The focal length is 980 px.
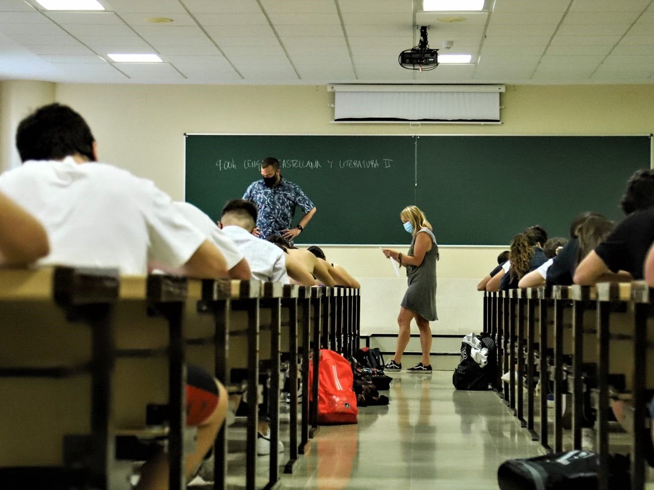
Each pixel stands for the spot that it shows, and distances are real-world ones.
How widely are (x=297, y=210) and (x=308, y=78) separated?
4.65 ft

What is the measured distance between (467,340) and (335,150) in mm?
3644

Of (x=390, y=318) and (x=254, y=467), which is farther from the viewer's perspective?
(x=390, y=318)

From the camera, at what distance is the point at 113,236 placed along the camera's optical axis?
212cm

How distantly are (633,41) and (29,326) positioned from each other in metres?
7.83

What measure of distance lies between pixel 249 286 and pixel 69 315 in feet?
3.81

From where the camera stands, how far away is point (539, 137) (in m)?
10.5

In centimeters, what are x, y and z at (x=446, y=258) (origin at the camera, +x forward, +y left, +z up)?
(1065, -129, -14)

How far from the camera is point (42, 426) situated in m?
1.43

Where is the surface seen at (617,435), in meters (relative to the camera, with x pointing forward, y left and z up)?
(4.55, -1.35, -0.88)

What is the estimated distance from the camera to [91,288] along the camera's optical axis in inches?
50.5

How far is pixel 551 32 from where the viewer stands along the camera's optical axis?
8045 mm

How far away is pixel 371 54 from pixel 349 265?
2610 millimetres

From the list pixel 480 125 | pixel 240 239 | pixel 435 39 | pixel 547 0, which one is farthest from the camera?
pixel 480 125

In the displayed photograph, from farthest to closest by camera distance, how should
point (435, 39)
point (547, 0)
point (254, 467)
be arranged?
point (435, 39) > point (547, 0) > point (254, 467)

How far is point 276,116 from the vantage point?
35.0 ft

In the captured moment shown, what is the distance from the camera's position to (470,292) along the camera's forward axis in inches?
416

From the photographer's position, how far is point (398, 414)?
5.59 m

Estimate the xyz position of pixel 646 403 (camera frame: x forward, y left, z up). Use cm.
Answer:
(232, -76, -38)

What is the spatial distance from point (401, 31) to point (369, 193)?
2772 millimetres

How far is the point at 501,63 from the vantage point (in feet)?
30.6

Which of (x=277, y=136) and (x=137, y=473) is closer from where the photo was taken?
(x=137, y=473)
